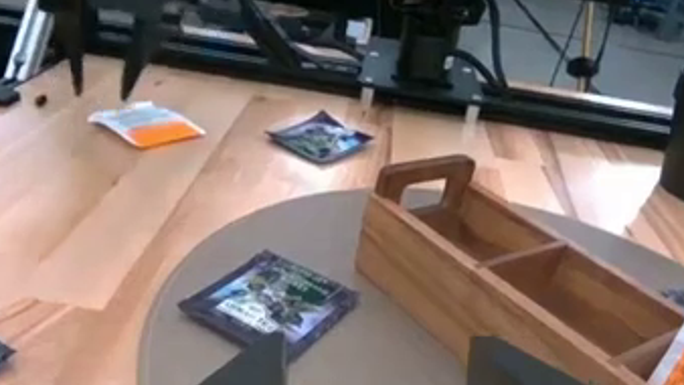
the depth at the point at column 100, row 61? 677 mm
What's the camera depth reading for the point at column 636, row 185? 586 mm
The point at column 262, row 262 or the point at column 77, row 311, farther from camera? The point at column 262, row 262
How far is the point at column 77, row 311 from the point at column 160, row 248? 72 mm
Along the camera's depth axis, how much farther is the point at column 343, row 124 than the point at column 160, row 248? 235 mm
